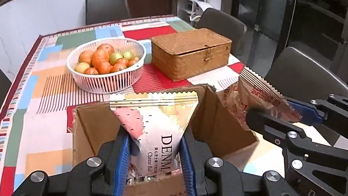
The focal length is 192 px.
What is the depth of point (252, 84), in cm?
12.5
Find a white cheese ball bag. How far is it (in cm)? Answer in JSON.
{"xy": [156, 131], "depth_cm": 9.8}
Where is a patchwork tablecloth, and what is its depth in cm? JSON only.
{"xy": [47, 65], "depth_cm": 68.7}
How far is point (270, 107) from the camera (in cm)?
12.8
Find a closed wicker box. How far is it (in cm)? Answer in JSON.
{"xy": [191, 53], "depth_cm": 55.5}
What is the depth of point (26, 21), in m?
1.567
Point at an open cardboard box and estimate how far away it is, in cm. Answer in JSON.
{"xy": [100, 131], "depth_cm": 30.9}
